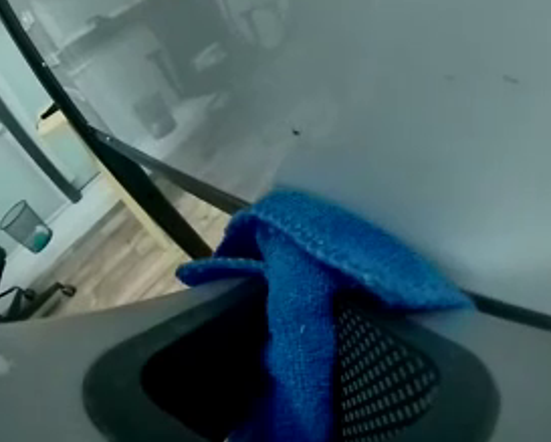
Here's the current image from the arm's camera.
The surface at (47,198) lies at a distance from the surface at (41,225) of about 0.20 m.
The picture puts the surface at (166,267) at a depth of 1.25 m.
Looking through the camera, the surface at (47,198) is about 1.72 m away.
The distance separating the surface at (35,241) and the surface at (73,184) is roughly 0.42 m.
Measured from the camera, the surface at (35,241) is 1.61 m away.
